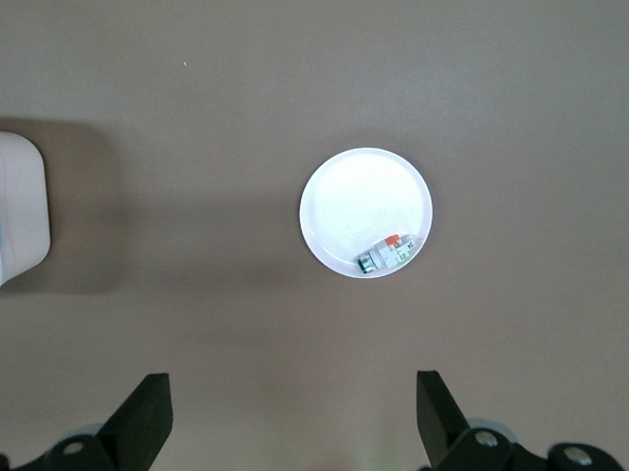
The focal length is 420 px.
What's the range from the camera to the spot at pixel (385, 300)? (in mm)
623 mm

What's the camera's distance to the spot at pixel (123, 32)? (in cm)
56.0 cm

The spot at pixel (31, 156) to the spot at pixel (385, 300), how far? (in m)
0.538 m

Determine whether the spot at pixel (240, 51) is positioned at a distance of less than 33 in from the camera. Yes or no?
yes

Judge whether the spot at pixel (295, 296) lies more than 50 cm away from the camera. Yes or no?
yes

